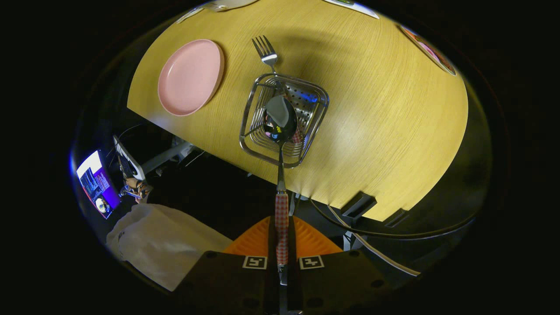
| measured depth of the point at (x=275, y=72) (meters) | 0.18 |
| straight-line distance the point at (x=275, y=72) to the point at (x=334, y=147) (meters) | 0.17 |
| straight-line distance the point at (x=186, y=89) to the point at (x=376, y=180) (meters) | 0.46 |
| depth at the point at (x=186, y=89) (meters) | 0.21 |
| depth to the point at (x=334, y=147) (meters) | 0.23 |
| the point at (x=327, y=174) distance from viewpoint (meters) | 0.27 |
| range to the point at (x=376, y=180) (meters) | 0.25 |
